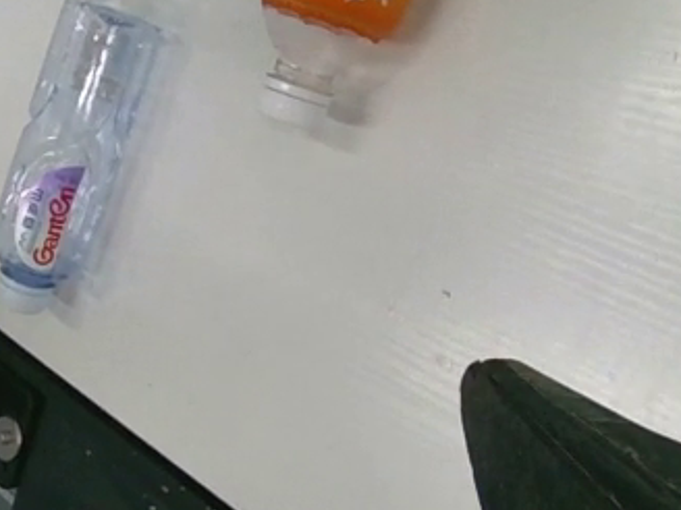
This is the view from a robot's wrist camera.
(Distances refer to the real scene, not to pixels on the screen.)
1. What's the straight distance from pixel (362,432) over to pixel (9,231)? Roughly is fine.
23 centimetres
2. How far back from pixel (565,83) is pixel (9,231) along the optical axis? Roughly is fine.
12 centimetres
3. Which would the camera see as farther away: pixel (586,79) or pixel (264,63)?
pixel (264,63)
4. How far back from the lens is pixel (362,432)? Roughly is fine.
41 centimetres
